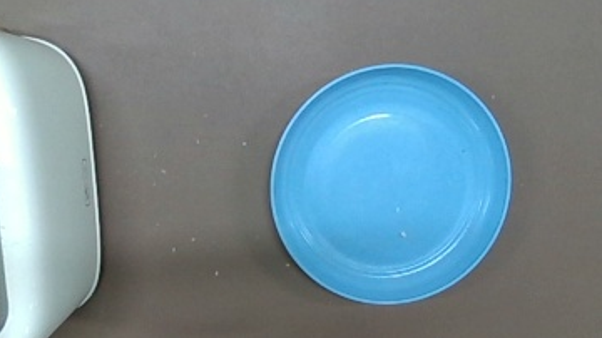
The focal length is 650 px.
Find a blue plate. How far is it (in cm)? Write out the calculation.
Pixel: (392, 159)
Edge pixels: (271, 184), (510, 184)
Size in the image = 510 - 271 = 239 px
Actual size ≈ 19.7 cm
Depth = focal length · actual size / size in the image = 650 · 19.7 / 239 = 53.6 cm
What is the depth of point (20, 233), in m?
0.402
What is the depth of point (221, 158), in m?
0.551
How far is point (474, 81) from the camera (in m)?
0.539
